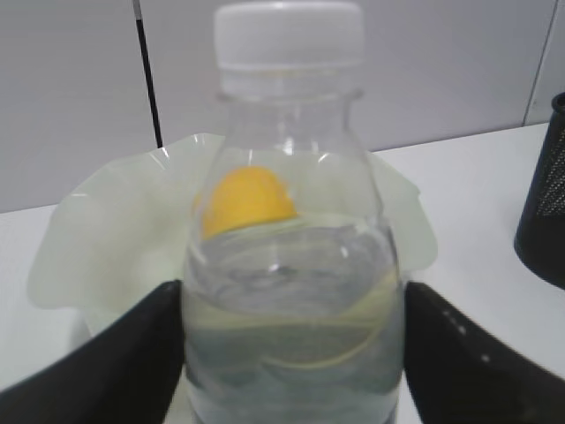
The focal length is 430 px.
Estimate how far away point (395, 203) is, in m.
0.257
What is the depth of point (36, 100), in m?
0.315
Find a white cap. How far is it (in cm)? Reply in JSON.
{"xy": [277, 35], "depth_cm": 34.0}
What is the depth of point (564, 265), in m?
0.258
